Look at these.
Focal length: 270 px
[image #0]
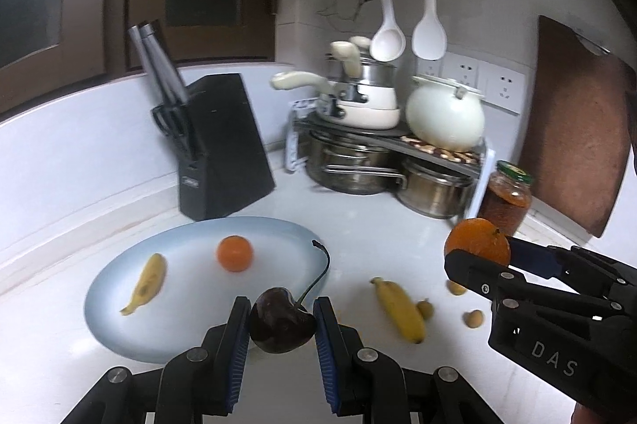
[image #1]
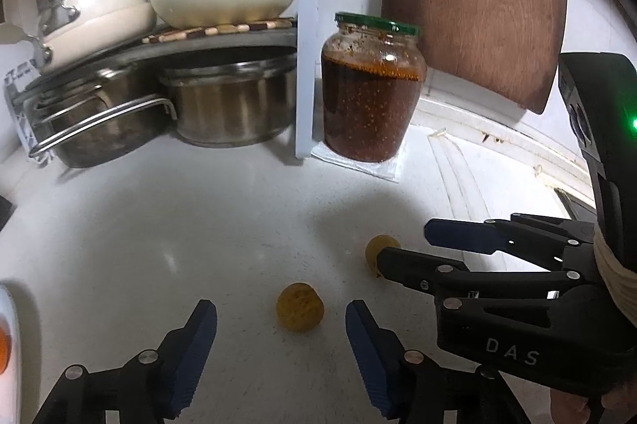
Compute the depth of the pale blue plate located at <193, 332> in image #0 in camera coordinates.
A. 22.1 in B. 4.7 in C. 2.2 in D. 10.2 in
D.
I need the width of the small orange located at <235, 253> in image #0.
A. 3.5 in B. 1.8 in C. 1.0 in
B.
